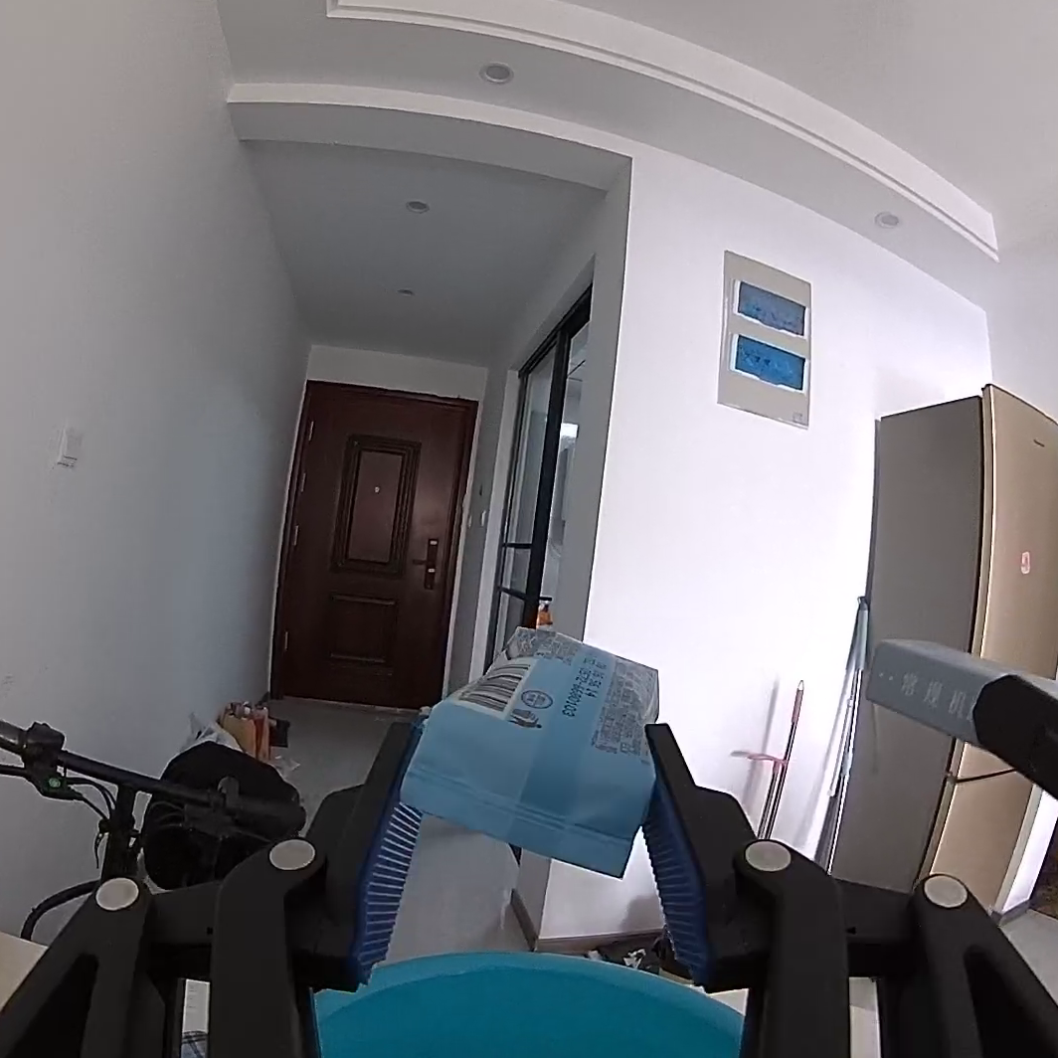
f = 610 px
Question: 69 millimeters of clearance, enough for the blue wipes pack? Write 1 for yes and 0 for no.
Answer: 1

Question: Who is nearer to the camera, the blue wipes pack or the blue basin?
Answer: the blue wipes pack

